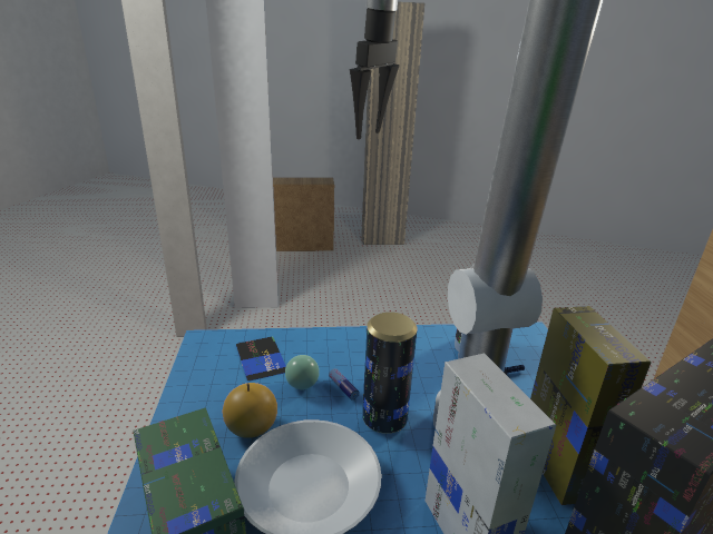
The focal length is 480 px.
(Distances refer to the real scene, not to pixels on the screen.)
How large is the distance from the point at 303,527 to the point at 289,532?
0.016 metres

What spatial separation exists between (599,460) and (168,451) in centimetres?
34.4

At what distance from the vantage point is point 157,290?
2.538m

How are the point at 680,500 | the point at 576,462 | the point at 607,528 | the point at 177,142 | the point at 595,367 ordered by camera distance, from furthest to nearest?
the point at 177,142 → the point at 576,462 → the point at 595,367 → the point at 607,528 → the point at 680,500

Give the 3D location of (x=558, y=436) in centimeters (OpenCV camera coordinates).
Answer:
(19.7, 16.6, 47.1)

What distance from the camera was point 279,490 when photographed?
1.550 feet

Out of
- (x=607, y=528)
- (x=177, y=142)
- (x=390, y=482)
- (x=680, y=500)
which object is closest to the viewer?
(x=680, y=500)

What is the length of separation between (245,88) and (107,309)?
4.185 feet

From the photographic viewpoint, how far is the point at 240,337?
2.307ft

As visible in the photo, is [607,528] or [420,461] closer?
[607,528]

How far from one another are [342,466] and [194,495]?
0.538 ft

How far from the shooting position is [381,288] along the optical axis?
2.639 meters

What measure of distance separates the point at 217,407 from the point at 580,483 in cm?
39.8

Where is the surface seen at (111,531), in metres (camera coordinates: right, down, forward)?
(-0.219, 0.237, 0.433)

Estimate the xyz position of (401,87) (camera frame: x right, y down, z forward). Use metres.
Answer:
(0.255, -1.016, 2.728)

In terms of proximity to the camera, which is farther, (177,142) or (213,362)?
(177,142)

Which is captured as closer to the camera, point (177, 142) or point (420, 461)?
point (420, 461)

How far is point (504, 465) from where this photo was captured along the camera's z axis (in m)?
0.335

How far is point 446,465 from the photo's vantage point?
418 millimetres

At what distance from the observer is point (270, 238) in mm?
2255

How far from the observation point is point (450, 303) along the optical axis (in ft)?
1.638

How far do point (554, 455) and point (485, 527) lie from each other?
0.148m

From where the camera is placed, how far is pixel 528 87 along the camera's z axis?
0.362m
